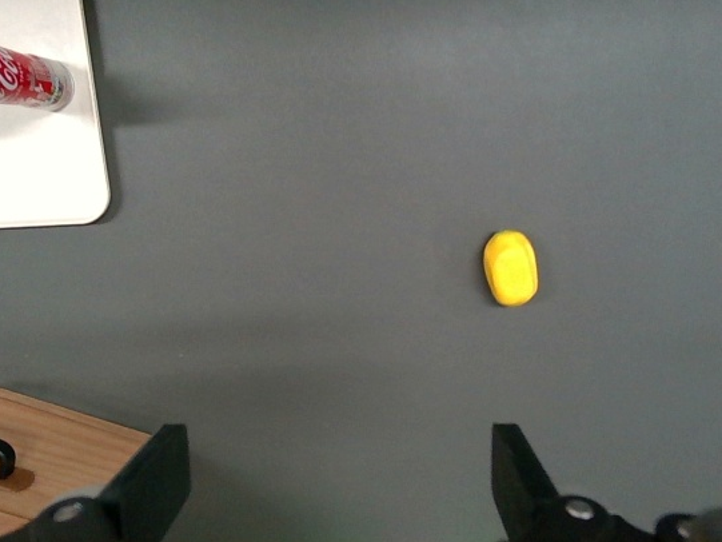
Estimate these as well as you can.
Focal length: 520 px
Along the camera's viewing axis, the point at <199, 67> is 528 mm out.
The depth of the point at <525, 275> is 523 mm.
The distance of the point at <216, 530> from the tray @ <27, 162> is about 489 mm.
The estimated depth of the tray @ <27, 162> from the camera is 555 mm.
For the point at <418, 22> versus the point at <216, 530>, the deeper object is the point at <216, 530>.
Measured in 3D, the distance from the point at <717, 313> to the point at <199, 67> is 624 mm.
